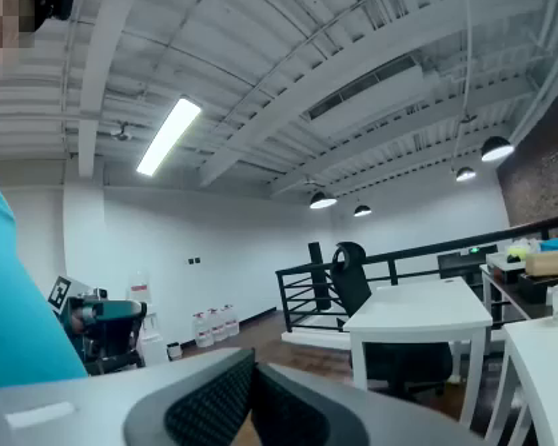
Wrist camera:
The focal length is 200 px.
Depth estimate for the spot at pixel 255,127, please. Tell me briefly.
Answer:
Roughly 273 centimeters.
Do you think the spot at pixel 199,218 or the spot at pixel 302,422 is closer to the camera? Tell me briefly.
Answer:
The spot at pixel 302,422 is closer to the camera.
Distance of the spot at pixel 244,103 from the lens? Tell me briefly.
Answer:
Somewhere near 246 centimeters.
What's the distance between the spot at pixel 255,127 and the spot at pixel 244,103? Tell me briefly.
Answer:
Somewhere around 37 centimeters.
I need the actual distance from the spot at pixel 302,422 to the spot at pixel 216,94, not the on-screen one. Tell me briefly.
Answer:
Approximately 280 centimeters.
